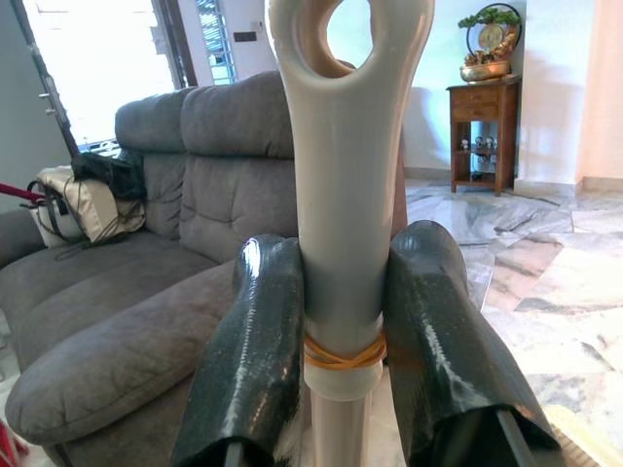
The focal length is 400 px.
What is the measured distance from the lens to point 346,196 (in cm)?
7.8

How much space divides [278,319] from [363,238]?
0.025 m

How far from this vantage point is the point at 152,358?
63.2 cm

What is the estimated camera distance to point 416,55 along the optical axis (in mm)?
68

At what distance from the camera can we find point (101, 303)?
0.968 meters

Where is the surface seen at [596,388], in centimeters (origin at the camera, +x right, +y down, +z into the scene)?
(74.4, 41.0, 104.8)

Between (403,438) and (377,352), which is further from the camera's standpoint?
(377,352)

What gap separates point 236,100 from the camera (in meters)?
1.019

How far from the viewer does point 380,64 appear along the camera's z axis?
6.4 cm

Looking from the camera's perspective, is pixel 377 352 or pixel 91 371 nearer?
pixel 377 352

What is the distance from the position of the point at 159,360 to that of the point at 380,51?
66.7 cm

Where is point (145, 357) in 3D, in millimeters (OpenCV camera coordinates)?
(-270, 197, 631)

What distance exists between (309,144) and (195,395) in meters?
0.048

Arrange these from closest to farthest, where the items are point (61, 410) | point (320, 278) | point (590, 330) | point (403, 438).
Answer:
1. point (403, 438)
2. point (320, 278)
3. point (61, 410)
4. point (590, 330)

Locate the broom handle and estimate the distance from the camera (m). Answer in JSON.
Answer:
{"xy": [345, 196], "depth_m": 0.078}

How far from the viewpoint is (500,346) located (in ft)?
0.205

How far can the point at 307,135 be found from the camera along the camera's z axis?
0.075m

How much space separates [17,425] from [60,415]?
71mm
